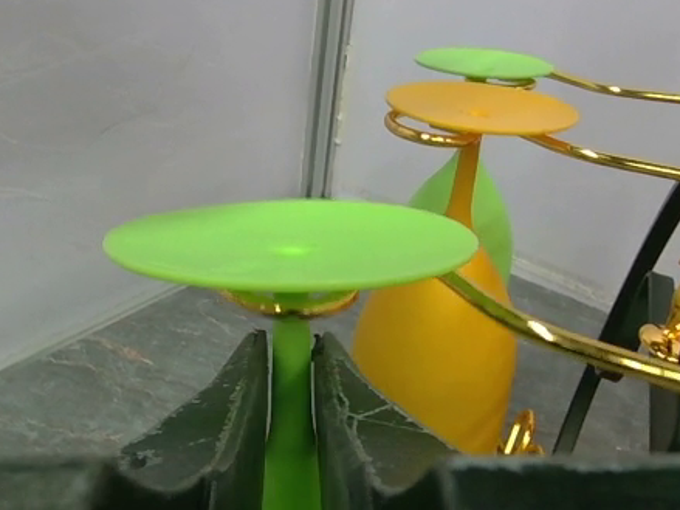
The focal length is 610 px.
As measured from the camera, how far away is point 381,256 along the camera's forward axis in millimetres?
125

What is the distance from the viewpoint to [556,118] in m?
0.235

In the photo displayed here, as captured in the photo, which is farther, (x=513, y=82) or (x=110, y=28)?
(x=110, y=28)

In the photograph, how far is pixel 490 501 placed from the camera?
1.30 inches

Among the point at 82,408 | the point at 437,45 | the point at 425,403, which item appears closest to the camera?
the point at 425,403

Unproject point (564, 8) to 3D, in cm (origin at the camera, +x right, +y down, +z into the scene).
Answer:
(21.0, -23.0, 58.9)

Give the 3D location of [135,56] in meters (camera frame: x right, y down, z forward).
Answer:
(-0.186, -0.180, 0.543)

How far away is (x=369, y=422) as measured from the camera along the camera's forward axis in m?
0.089

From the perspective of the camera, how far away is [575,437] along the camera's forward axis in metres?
0.377

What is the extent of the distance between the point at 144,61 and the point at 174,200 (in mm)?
151

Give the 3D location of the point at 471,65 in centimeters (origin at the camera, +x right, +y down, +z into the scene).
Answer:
(6.9, -10.0, 32.9)

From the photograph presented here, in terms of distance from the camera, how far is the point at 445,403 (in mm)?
270

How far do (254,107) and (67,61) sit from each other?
243 mm

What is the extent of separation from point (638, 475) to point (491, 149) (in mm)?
671

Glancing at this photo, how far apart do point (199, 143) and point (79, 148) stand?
14.4 cm

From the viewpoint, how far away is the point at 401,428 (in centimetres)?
8.7

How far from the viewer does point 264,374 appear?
4.59 inches

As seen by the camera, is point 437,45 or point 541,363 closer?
point 541,363

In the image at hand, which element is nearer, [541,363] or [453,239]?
[453,239]

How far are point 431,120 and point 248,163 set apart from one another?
52.0 centimetres

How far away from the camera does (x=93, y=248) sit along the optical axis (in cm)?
57.8

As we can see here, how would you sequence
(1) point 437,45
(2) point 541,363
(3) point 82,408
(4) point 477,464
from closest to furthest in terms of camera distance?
(4) point 477,464 < (3) point 82,408 < (2) point 541,363 < (1) point 437,45

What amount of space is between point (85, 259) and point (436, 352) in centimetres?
42.5
